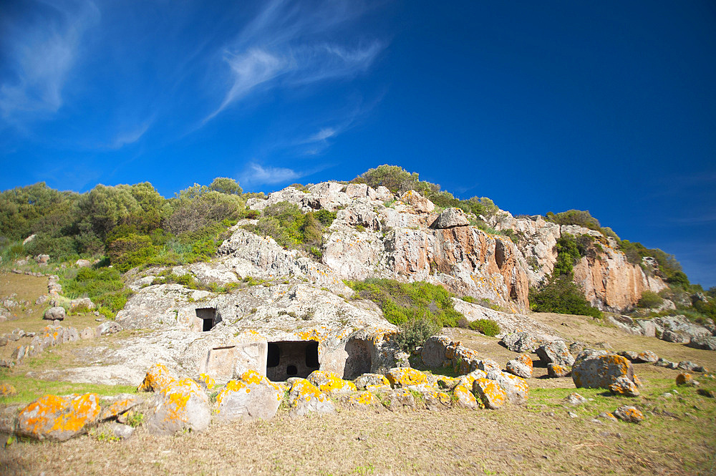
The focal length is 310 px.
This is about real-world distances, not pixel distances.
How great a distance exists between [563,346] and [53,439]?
51.1 feet

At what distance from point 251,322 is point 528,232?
120 ft

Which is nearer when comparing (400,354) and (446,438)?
(446,438)

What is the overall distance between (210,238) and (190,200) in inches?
454

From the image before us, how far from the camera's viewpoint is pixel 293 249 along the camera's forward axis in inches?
1071

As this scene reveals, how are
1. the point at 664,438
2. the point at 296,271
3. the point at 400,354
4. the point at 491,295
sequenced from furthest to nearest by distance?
the point at 491,295
the point at 296,271
the point at 400,354
the point at 664,438

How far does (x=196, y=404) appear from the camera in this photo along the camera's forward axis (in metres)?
5.71

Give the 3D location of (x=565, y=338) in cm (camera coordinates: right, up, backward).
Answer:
(1581, -765, -2336)

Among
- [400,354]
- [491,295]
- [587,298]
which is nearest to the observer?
[400,354]

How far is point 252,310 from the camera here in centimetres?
1775

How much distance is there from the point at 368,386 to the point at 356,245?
21.2 m

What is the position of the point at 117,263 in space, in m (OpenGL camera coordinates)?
(-18.73, -1.95, -23.88)

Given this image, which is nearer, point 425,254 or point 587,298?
point 425,254

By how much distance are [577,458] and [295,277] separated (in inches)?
803

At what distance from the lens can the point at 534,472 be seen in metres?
4.37

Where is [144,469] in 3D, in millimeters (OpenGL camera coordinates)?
(-2966, -3210, -4250)

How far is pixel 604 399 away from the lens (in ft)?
23.3

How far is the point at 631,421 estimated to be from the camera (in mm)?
5824

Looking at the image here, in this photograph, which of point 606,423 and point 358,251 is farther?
point 358,251

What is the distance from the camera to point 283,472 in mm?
4406

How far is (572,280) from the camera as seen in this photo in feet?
119

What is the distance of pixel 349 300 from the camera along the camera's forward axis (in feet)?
68.3

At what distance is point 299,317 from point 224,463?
41.5ft
